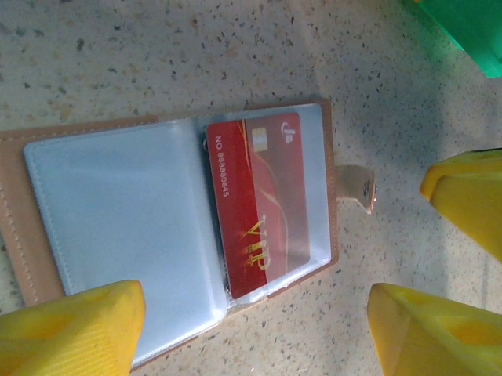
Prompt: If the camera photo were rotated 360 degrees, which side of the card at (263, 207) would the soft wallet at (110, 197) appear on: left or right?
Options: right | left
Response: left

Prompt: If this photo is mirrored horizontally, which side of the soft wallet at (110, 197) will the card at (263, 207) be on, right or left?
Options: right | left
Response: left

